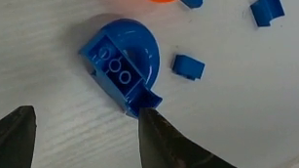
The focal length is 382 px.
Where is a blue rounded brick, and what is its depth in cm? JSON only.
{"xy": [122, 60], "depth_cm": 19.1}
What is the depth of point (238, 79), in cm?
24.2
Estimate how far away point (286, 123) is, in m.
0.262
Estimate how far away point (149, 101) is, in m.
0.199
